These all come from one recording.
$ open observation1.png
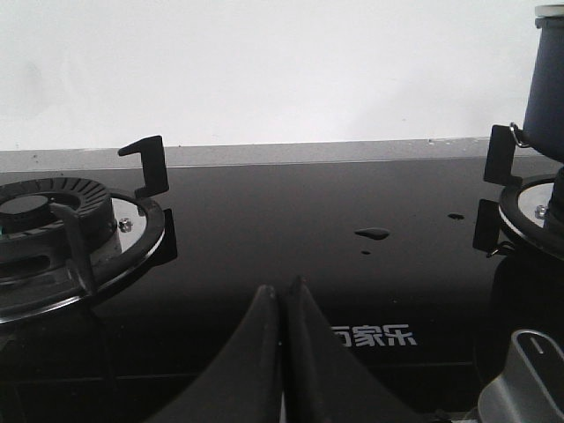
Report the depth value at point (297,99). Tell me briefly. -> The camera is separated from point (297,99) by 53.5 cm.
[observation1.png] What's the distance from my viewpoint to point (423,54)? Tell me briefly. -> Point (423,54) appears at a camera distance of 52.4 cm.
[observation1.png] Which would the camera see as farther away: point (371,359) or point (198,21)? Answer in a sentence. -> Depth comparison of point (371,359) and point (198,21): the farther is point (198,21).
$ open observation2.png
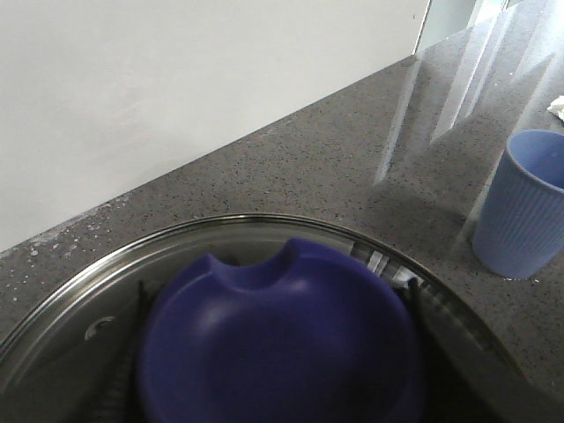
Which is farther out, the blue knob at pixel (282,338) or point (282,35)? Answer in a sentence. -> Between the blue knob at pixel (282,338) and point (282,35), the more distant from the lens is point (282,35).
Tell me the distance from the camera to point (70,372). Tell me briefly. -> The range from the camera to point (70,372) is 6.9 cm.
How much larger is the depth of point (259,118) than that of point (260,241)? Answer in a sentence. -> The difference in camera distance, point (259,118) minus point (260,241), is 30.8 cm.
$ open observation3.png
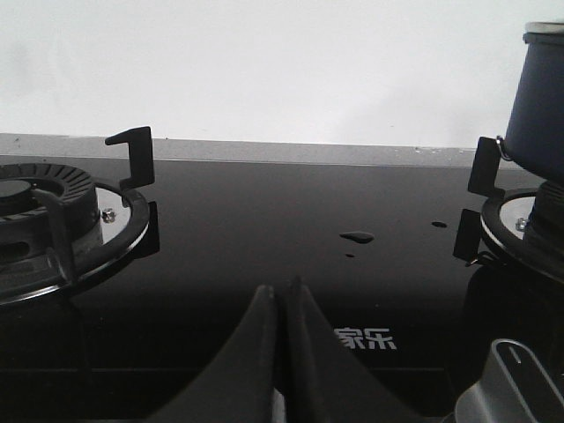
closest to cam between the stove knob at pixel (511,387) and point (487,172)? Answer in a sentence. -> For the stove knob at pixel (511,387) versus point (487,172), closer to the camera is the stove knob at pixel (511,387).
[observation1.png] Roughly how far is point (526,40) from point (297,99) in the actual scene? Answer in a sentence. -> Measured in 3D, the distance from point (526,40) to point (297,99) is 28.4 cm.
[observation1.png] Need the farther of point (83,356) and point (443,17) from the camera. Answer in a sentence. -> Between point (83,356) and point (443,17), the object deeper in the scene is point (443,17).
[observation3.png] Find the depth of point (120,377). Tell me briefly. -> Along the camera's viewing axis, point (120,377) is 19.5 cm out.
